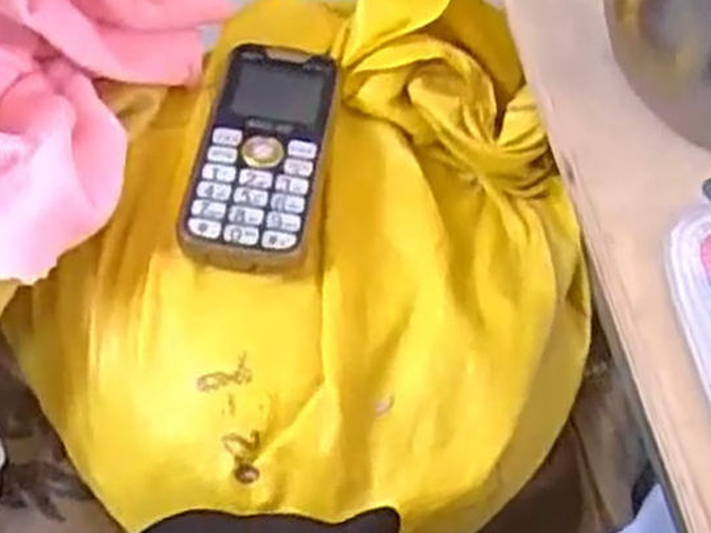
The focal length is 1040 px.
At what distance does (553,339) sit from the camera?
0.48m

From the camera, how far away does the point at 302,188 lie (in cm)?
47.7

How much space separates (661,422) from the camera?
1.204ft

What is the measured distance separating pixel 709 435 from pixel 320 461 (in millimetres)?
162

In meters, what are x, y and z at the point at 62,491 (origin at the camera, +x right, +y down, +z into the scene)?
(-0.144, 0.111, 0.520)

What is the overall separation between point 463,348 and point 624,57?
15.5 cm

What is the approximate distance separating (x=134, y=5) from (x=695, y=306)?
0.30 metres

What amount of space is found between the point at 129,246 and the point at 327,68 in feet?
0.44

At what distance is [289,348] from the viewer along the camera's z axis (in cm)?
45.2

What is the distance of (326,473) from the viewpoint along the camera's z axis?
1.441 ft

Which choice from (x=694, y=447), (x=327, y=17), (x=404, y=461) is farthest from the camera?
(x=327, y=17)

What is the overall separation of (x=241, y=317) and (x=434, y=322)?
0.290 feet

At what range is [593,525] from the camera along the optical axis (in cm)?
53.6

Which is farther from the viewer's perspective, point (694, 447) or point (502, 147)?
point (502, 147)

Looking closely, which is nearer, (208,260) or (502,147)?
(208,260)

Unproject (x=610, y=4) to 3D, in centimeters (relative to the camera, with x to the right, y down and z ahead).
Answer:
(12.0, -12.4, 48.2)

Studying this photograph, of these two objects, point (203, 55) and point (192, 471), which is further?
point (203, 55)

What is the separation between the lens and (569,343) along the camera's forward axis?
1.609 feet

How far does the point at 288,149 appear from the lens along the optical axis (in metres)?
0.48

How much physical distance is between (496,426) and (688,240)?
117mm

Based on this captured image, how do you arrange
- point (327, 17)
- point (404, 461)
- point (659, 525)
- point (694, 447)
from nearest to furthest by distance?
point (694, 447)
point (404, 461)
point (659, 525)
point (327, 17)

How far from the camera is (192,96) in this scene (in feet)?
1.69

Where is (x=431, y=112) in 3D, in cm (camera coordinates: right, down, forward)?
(3.9, -7.9, 52.5)
